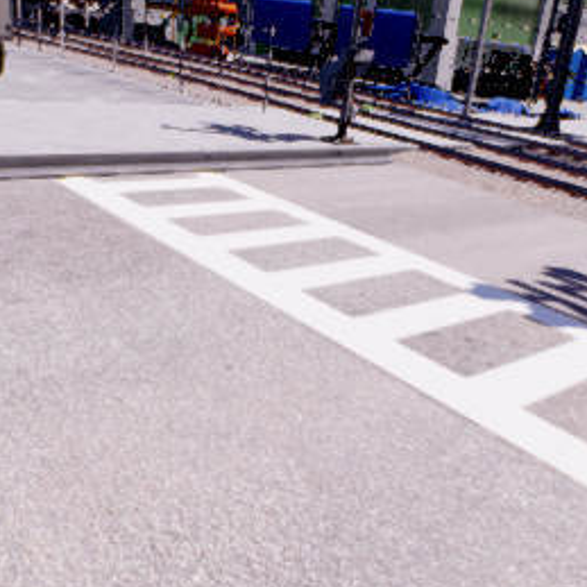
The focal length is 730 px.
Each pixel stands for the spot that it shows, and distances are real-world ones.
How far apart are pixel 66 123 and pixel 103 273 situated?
24.7 ft

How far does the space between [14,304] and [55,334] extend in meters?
0.73

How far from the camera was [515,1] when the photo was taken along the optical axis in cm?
3814

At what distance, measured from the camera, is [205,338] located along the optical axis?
20.8 feet

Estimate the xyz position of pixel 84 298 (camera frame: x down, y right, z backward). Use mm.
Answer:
(52, -1946, -6891)

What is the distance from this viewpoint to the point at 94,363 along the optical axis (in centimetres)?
569

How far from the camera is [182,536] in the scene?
12.9 ft

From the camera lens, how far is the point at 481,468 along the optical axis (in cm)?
487

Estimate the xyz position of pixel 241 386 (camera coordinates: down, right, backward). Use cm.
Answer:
(72, -39, -560)

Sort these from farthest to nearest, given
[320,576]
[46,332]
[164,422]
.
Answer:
[46,332]
[164,422]
[320,576]

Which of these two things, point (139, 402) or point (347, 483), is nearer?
point (347, 483)

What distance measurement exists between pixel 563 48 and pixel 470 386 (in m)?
18.8

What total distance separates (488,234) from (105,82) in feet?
52.9

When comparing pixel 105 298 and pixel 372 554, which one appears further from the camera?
pixel 105 298

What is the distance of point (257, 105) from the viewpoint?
66.9ft

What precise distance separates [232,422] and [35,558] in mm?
1711

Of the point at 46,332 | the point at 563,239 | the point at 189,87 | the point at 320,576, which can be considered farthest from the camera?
the point at 189,87

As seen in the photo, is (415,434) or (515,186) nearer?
(415,434)

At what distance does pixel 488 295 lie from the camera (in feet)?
27.0

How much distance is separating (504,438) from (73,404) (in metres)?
3.10

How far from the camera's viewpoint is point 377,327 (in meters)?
7.00

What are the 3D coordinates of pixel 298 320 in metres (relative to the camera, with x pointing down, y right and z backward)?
(0.27, 0.06, -6.94)

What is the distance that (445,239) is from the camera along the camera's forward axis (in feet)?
33.9
